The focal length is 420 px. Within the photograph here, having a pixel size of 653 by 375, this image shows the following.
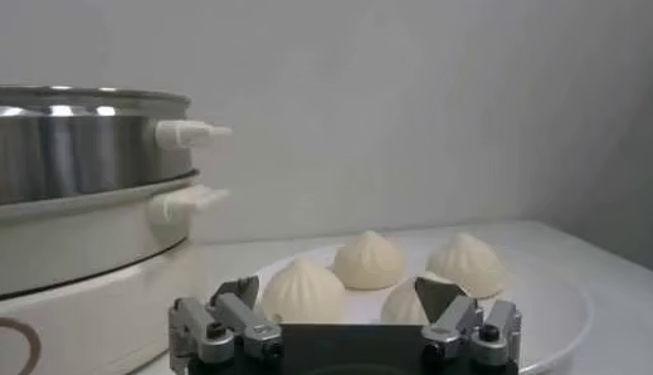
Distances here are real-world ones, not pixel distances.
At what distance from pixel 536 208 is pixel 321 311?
0.464 m

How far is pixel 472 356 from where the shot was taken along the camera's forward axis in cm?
14.9

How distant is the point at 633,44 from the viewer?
2.028 feet

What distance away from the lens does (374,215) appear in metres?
0.658

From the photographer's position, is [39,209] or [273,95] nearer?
[39,209]

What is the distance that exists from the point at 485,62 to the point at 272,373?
0.594 metres

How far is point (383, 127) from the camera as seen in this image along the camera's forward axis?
2.063 feet

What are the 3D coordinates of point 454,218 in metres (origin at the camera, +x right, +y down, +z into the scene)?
(0.202, 0.049, 0.656)

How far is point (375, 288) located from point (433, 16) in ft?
1.322

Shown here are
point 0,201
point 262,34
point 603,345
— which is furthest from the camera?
point 262,34

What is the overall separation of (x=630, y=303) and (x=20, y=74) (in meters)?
0.771

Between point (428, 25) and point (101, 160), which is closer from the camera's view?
point (101, 160)

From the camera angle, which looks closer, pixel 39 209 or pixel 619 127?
pixel 39 209

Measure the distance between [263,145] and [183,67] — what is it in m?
0.159

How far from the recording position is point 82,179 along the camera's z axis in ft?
0.854

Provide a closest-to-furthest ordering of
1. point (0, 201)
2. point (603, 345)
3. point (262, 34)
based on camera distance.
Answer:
point (0, 201) < point (603, 345) < point (262, 34)

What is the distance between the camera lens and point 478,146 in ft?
2.106

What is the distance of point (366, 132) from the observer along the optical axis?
63.0 cm

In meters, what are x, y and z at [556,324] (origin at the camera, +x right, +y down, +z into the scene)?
(0.177, 0.105, 0.319)

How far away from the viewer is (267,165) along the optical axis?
2.074ft

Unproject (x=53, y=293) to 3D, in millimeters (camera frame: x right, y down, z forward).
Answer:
(-172, 67, 254)

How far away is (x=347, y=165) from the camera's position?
2.096ft

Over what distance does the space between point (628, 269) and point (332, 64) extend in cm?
43.5
